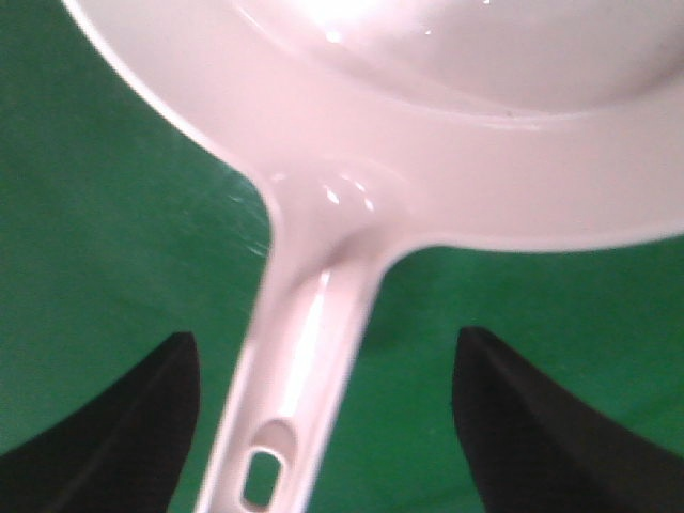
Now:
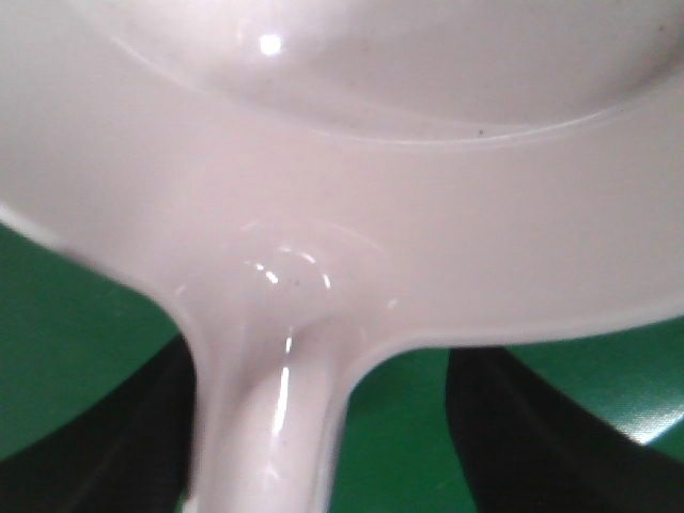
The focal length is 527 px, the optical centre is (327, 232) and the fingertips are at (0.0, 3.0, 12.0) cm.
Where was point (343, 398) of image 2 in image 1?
[372, 280]
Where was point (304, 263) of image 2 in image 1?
[356, 189]
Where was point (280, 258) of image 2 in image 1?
[340, 182]
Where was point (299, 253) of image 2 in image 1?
[354, 182]
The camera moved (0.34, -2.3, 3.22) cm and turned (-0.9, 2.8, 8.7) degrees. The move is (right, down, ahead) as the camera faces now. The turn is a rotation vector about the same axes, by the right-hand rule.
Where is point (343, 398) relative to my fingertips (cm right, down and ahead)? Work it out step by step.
Same point in image 1: (372, 280)
Lens distortion: small
Without the rotation = (372, 280) rotated by (0.9, -2.8, -8.7) degrees = (352, 266)
Parallax in y = 266 - 398 = -132 px
Pixels from centre = 266 - 232 = 34 px
Depth = (focal length · move down - pixels from centre · move ahead) / parallax = (527 · (-2.3) - 34 · 3.22) / (-132) = (-1212.1 - 109.48) / (-132) = -1321.58 / (-132) = 10.0 cm
Right of the camera = (x - centre x) · depth / focal length = (343 - 327) · 10.0 / 527 = 0.3 cm
Down from the camera = (y - centre y) · depth / focal length = (398 - 232) · 10.0 / 527 = 3.1 cm
Offset = (right, down, depth) - fingertips = (0.3, 3.1, 10.0) - (0.0, 3.0, 12.0) = (0.3, 0.1, -2.0) cm
Between the fingers? yes
